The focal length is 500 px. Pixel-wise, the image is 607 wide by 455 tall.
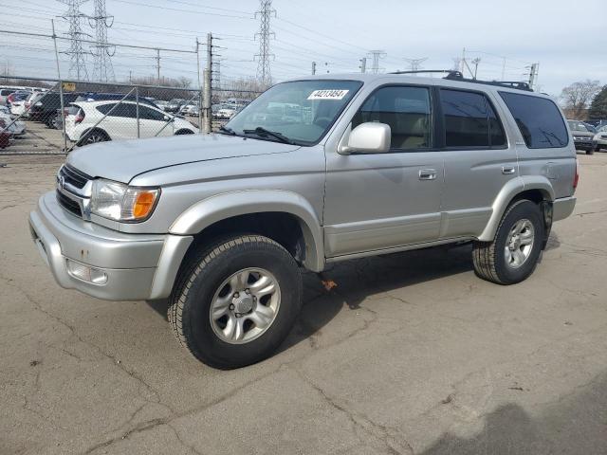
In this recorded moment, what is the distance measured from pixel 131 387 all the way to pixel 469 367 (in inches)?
86.7

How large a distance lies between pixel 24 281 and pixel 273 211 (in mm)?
2681

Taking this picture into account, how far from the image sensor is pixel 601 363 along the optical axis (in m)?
3.55

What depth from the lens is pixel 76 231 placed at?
2910 millimetres

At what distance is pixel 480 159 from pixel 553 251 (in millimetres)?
2940

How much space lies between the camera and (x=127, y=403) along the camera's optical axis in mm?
2840

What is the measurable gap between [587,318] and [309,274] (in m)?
2.57

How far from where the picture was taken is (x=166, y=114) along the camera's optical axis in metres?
14.3

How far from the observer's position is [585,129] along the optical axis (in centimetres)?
2412

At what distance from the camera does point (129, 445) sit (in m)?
2.50

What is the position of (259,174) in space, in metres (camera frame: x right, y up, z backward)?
(-0.28, 0.33, -3.15)

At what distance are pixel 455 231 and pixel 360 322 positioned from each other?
120 centimetres

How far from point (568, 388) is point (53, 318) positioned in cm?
367

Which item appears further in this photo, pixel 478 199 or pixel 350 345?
pixel 478 199

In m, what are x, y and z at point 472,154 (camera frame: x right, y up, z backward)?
(1.48, 0.63, -4.37)

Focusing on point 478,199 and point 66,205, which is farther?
point 478,199

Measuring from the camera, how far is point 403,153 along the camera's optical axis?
12.8 feet

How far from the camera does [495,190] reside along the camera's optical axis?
460cm

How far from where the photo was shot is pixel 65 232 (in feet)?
9.63

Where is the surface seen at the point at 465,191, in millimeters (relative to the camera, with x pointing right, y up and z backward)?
(1406, 309, -4348)

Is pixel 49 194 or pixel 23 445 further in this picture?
pixel 49 194

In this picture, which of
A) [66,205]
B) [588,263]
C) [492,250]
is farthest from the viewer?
[588,263]

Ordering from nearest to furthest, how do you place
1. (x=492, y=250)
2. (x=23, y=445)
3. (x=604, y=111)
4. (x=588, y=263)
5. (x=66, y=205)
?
(x=23, y=445) → (x=66, y=205) → (x=492, y=250) → (x=588, y=263) → (x=604, y=111)
